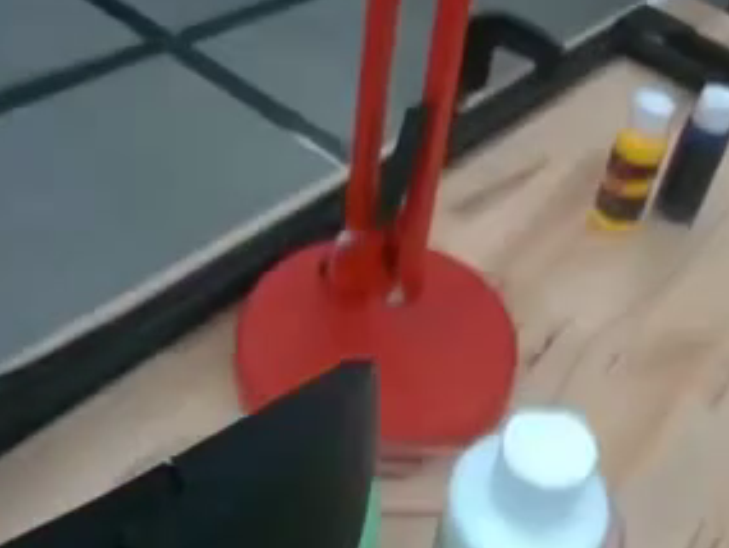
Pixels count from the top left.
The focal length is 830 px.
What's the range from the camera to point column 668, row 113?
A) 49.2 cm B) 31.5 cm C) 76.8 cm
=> A) 49.2 cm
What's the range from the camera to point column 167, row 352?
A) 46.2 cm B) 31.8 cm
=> A) 46.2 cm
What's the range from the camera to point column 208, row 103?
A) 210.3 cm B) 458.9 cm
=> A) 210.3 cm
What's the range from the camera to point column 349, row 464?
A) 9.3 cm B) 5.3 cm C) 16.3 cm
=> A) 9.3 cm
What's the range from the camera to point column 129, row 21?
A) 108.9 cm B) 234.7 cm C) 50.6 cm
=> B) 234.7 cm
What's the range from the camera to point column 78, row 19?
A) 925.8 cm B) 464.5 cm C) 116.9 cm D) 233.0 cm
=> D) 233.0 cm
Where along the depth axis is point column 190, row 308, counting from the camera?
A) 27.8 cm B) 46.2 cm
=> B) 46.2 cm
